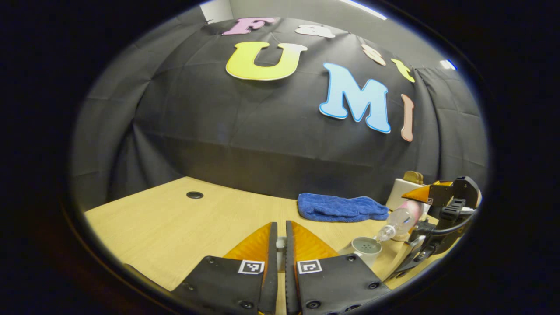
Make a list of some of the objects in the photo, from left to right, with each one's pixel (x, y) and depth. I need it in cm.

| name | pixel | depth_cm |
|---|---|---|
| yellow letter U | [241, 64] | 47.1 |
| blue towel | [313, 207] | 41.4 |
| blue letter M | [342, 83] | 50.9 |

